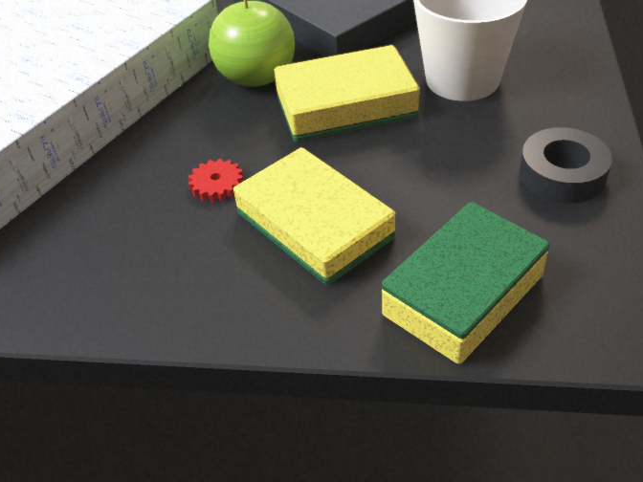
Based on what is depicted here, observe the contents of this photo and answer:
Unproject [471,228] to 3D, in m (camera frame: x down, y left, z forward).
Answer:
(-0.008, -0.092, 0.453)

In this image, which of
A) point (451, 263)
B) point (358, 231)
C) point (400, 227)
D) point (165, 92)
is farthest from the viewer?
point (165, 92)

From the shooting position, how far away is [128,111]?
592 mm

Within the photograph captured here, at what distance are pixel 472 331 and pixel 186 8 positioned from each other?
379mm

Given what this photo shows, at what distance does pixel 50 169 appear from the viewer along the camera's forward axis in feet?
1.785

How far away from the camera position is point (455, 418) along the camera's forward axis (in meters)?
1.381

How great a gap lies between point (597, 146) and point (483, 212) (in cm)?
11.8

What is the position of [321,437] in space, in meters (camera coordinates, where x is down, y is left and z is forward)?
(0.365, 0.001, 1.373)

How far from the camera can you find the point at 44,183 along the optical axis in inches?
21.42

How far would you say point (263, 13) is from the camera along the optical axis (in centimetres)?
58.7

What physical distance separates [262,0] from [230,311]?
0.347 m

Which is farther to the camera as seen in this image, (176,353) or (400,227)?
(400,227)

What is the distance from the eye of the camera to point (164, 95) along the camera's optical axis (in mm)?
621

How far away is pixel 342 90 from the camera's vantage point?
22.28 inches

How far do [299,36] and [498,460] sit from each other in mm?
931

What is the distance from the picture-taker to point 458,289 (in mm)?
420

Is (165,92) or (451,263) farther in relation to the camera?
(165,92)
